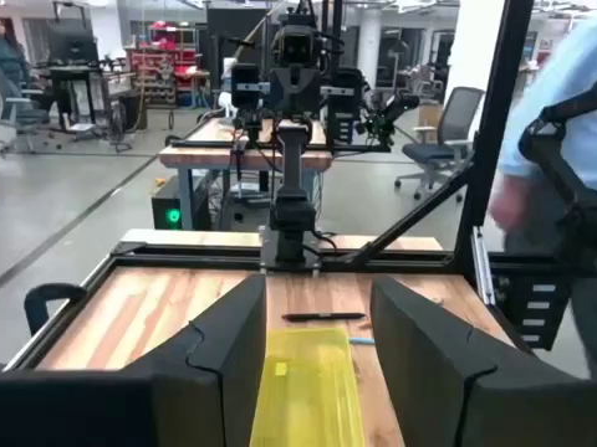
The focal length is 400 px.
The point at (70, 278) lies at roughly 2.19 m from the camera.
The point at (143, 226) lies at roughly 2.81 m from the camera.
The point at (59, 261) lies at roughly 2.36 m from the camera.
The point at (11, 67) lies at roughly 4.06 m from the camera.
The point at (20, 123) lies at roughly 4.28 m from the camera.
